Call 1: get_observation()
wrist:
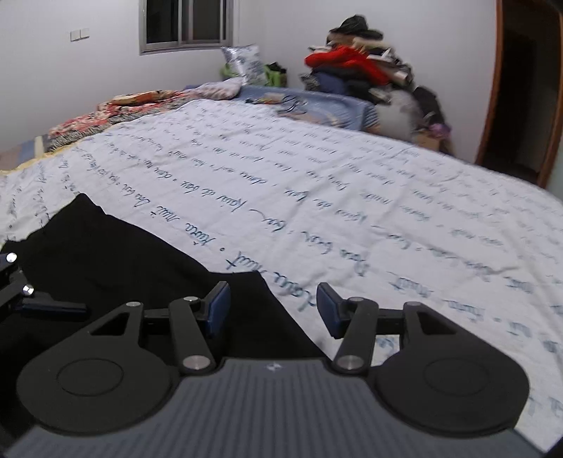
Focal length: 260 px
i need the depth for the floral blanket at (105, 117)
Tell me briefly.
40.5 inches or so.
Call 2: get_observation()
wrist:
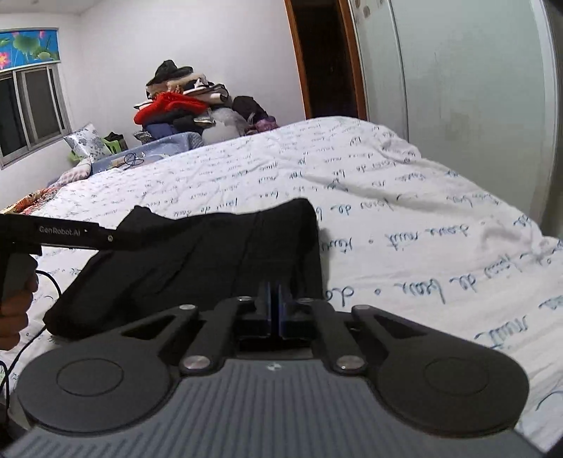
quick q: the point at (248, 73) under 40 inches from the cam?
No.
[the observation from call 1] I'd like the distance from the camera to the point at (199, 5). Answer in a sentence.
Its depth is about 77.4 inches.
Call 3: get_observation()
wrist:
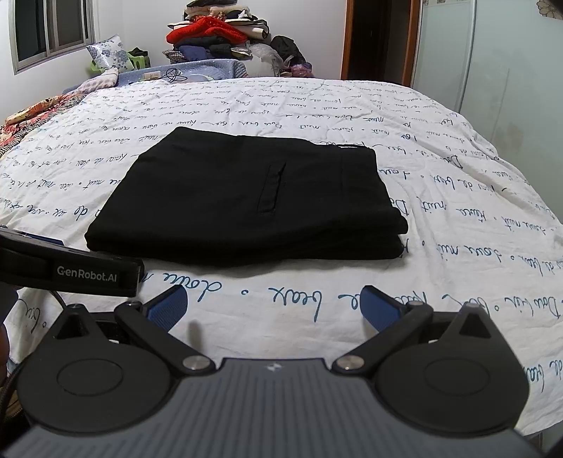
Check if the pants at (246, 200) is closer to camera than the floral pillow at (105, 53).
Yes.
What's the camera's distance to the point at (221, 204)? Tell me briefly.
Roughly 8.8 inches.
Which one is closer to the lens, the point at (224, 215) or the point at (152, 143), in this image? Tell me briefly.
Going with the point at (224, 215).
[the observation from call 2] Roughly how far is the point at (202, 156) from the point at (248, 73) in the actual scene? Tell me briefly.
Around 90.4 inches.
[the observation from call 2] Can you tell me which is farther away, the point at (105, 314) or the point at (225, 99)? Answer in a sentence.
The point at (225, 99) is further away.
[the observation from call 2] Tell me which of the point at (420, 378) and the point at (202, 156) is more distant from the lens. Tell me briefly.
the point at (202, 156)
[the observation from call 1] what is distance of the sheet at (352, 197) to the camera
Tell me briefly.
Maybe 13.0 inches.
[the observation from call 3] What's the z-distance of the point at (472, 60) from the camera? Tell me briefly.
26.8 inches or so.
